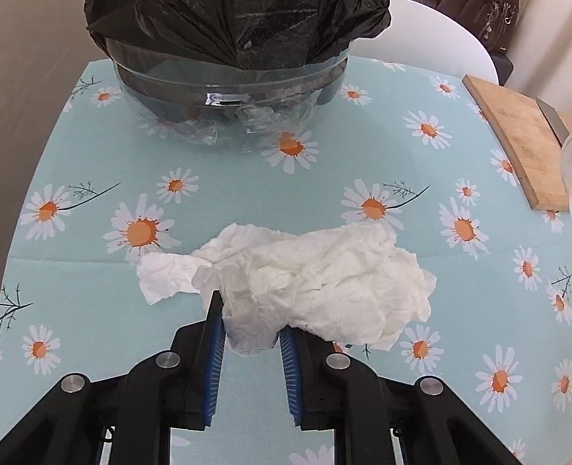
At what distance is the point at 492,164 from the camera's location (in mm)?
339

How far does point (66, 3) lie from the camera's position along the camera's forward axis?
0.455m

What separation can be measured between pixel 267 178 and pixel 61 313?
211mm

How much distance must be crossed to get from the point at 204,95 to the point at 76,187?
15.4 centimetres

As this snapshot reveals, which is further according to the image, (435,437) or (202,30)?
(202,30)

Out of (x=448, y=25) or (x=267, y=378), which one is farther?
(x=448, y=25)

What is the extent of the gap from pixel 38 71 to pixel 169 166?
50.8 centimetres

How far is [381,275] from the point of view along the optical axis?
0.114 meters

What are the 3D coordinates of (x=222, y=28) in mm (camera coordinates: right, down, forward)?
(-34, -118, 151)

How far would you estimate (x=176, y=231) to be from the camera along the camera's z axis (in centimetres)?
24.0

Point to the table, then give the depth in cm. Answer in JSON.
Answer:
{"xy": [74, 249], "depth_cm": 21.9}

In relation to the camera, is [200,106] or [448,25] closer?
[200,106]

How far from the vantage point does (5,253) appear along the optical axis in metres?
0.386

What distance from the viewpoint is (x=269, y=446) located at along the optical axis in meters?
0.178

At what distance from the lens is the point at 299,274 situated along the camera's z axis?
0.105 metres

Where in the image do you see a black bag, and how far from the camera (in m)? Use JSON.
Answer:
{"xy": [241, 46], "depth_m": 0.165}

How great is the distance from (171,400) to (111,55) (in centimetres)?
25.4

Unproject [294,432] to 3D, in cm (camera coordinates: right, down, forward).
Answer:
(1.0, 13.8, 18.5)

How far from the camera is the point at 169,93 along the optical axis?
0.214 meters
